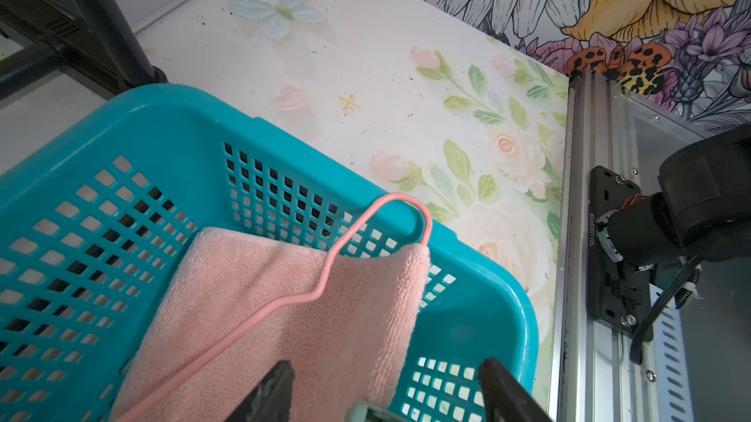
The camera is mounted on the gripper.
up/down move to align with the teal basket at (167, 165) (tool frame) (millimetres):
up by 36
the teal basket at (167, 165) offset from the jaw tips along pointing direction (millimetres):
111
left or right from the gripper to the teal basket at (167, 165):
left
